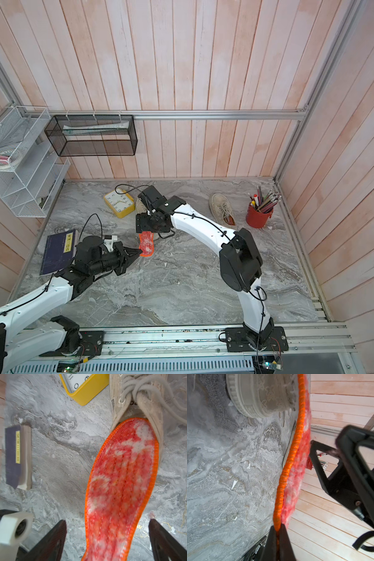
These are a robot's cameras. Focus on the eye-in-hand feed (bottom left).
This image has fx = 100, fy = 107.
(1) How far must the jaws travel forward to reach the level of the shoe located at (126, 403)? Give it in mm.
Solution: Approx. 87 mm.
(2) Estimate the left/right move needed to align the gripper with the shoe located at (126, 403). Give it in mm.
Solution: Right by 22 mm.
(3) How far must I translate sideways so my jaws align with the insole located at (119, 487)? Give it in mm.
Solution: Right by 12 mm.
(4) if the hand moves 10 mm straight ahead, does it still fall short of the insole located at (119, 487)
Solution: Yes.
